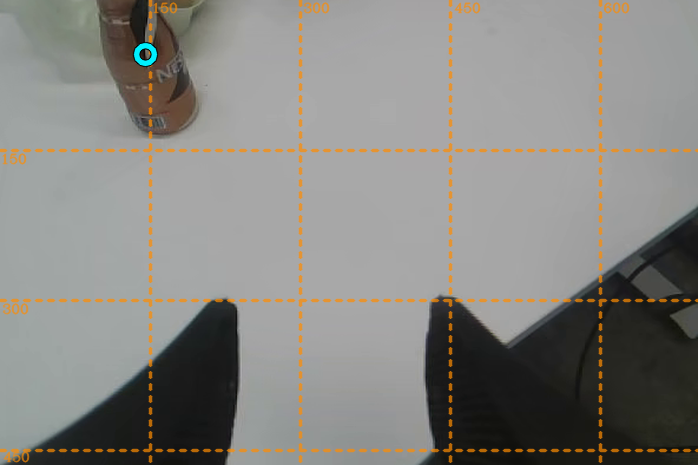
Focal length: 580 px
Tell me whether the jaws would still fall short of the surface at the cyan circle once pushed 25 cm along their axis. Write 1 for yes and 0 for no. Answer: 1
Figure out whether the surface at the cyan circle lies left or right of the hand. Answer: Left.
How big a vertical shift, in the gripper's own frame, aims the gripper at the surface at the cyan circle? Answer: Up: 1.2 cm.
